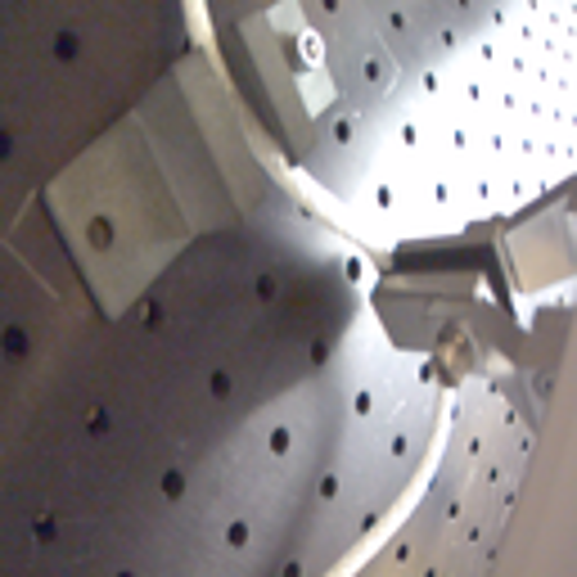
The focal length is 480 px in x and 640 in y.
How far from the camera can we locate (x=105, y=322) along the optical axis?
109 mm

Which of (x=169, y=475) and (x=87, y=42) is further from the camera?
(x=169, y=475)

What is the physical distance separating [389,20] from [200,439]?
133 millimetres

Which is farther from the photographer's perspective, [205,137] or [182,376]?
[182,376]

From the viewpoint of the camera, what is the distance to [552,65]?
26.6 cm

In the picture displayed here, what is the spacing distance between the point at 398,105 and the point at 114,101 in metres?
0.11

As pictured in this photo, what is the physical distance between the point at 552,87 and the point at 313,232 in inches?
8.47

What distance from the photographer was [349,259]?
161 mm

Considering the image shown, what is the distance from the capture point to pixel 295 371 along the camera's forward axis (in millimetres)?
143

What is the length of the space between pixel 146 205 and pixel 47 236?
0.082 feet

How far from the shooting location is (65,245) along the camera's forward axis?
103mm

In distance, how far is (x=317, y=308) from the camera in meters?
0.15

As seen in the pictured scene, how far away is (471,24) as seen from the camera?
204 millimetres

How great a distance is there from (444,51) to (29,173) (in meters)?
0.17

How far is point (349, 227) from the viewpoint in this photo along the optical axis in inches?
5.29

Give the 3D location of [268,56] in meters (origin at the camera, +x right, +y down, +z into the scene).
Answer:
(-0.006, -0.040, 0.103)

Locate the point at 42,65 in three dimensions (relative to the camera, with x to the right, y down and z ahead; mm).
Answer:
(-60, -41, 98)

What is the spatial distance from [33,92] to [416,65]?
0.463ft

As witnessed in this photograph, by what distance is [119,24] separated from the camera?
10.9cm

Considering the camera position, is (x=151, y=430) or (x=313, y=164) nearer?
(x=151, y=430)

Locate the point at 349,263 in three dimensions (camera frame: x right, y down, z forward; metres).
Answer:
(0.019, -0.007, 0.162)

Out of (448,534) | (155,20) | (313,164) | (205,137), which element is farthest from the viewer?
(448,534)

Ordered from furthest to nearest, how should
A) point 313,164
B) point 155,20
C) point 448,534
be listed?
point 448,534, point 313,164, point 155,20
